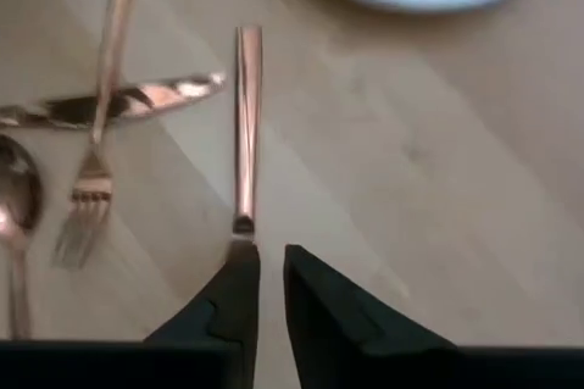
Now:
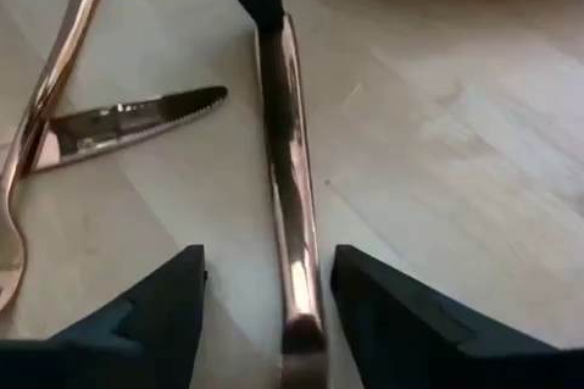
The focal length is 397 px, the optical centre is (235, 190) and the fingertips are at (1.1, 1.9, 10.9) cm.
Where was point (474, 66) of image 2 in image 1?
[376, 68]
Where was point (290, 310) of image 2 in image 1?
[239, 207]
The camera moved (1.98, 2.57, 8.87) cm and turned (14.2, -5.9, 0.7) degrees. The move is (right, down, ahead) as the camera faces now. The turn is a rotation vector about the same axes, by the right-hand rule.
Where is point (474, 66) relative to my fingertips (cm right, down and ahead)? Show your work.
Match in image 1: (376, 68)
Lens distortion: small
With the camera's turn undone = (376, 68) rotated by (-14.2, 5.9, -0.7) degrees = (416, 165)
Parallax in y = 165 − 66 = 99 px
Pixels from centre = 165 − 190 = -25 px
Depth = (focal length × move down − pixels from centre × move ahead) ÷ parallax = (397 × 2.57 − (-25) × 8.87) ÷ 99 = (1020.29 − (-221.75)) ÷ 99 = 1242.04 ÷ 99 = 12.5 cm
Right of the camera = (x − centre x) × depth ÷ focal length = (474 − 235) × 12.5 ÷ 397 = 7.5 cm
Down from the camera = (y − centre y) × depth ÷ focal length = (66 − 190) × 12.5 ÷ 397 = -3.9 cm
Offset = (right, down, depth) − fingertips = (7.5, -3.9, 12.5) − (1.1, 1.9, 10.9) = (6.4, -5.8, 1.6) cm
Between the fingers? no
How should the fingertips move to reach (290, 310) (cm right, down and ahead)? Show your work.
Match in image 1: (239, 207)
Lens distortion: small
With the camera's turn undone = (239, 207) rotated by (-14.2, 5.9, -0.7) degrees = (282, 309)
Parallax in x = 282 − 290 = -8 px, too small to triangulate
Depth by eye ≈ 10.4 cm
Right of the camera = (x − centre x) × depth ÷ focal length = (290 − 235) × 10.4 ÷ 397 = 1.4 cm
Down from the camera = (y − centre y) × depth ÷ focal length = (310 − 190) × 10.4 ÷ 397 = 3.1 cm
Offset = (right, down, depth) − fingertips = (1.4, 3.1, 10.4) − (1.1, 1.9, 10.9) = (0.3, 1.2, -0.5) cm
Between the fingers? maybe
